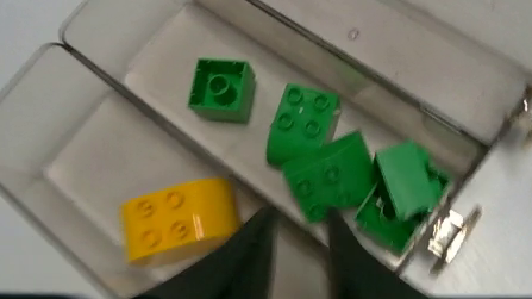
To reach the green brick at (333, 176) starting at the green lego at (221, 93), which would be the wrong way to move in the image, right or left? -> Left
In a horizontally flipped copy of this photo, which side of the yellow lego at (174, 224) would the green brick at (333, 176) be on: right or left? -> Left
After mirroring the image top-to-bottom, which would appear higher, the yellow lego at (174, 224) or the green lego at (221, 93)? -> The yellow lego
Rotating the image by a full turn, which half holds the yellow lego at (174, 224), right or left? -> Left
